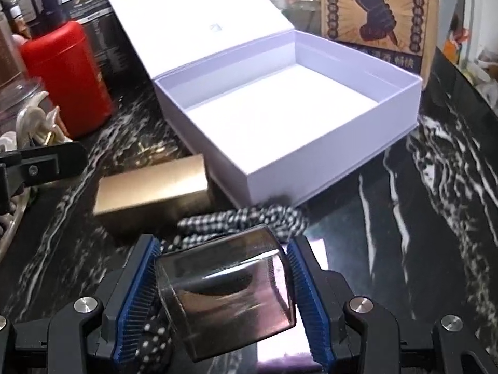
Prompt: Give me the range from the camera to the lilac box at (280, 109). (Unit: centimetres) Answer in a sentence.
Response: From the viewpoint of this photo, the lilac box at (280, 109) is 37.3 cm away.

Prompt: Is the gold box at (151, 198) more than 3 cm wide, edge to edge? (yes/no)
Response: Yes.

